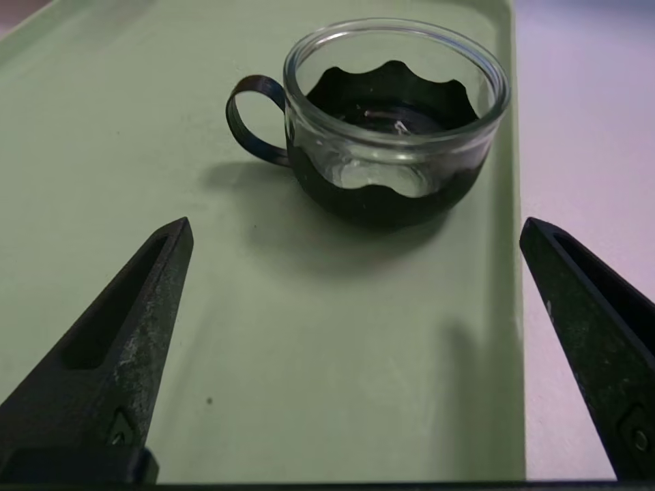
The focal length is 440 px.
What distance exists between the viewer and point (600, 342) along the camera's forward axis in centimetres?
8.7

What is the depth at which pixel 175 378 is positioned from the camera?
13.7cm

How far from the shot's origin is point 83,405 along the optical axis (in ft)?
0.214

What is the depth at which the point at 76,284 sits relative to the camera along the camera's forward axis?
0.156 metres

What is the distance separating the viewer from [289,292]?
158 mm

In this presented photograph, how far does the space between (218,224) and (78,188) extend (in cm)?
6.5

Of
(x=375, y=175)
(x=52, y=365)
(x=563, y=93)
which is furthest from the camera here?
(x=563, y=93)

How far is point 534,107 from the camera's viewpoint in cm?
23.4

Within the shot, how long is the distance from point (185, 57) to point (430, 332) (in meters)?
0.202

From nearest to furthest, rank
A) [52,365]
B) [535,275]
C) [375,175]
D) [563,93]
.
[52,365] → [535,275] → [375,175] → [563,93]

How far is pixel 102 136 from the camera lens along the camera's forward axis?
20.4cm

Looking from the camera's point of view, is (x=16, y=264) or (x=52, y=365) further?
(x=16, y=264)

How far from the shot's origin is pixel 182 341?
0.474 feet

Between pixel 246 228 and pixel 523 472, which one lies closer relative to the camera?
pixel 523 472

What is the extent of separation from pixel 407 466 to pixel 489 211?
0.354 feet

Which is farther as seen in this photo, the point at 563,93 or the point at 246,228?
the point at 563,93

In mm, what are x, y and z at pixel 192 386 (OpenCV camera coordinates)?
(-42, 44, 136)

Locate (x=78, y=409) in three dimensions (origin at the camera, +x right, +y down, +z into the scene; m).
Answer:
(-0.037, 0.024, 0.065)

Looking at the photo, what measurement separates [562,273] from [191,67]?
216 mm

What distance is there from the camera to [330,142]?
0.448 feet

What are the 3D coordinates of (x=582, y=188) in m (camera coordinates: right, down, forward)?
(0.115, -0.026, 0.199)

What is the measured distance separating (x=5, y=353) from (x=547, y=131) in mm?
248

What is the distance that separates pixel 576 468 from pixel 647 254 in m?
0.096
